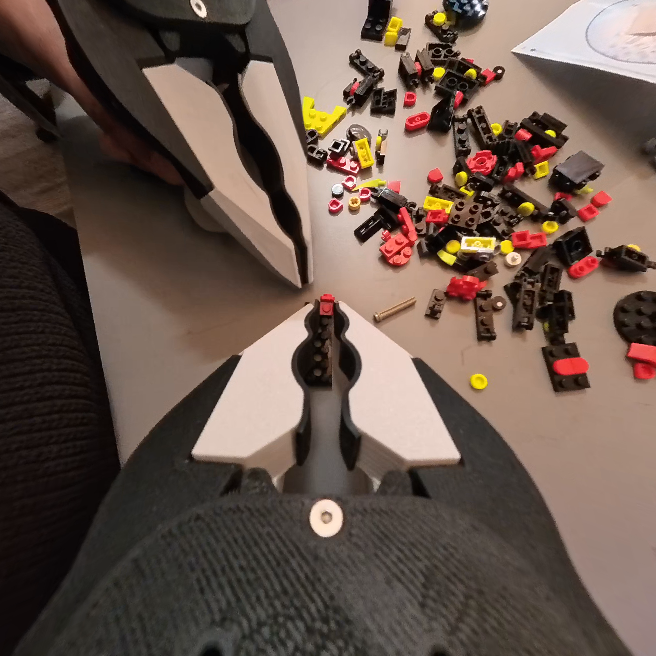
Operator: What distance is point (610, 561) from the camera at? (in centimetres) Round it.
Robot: 13 centimetres.
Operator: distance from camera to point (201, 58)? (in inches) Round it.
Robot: 5 inches.
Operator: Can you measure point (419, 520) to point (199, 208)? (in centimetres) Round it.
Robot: 16 centimetres.
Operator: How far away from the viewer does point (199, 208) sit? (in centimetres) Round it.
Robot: 15 centimetres.
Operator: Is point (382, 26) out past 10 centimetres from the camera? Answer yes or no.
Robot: Yes.
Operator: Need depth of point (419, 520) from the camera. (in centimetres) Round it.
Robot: 5 centimetres.
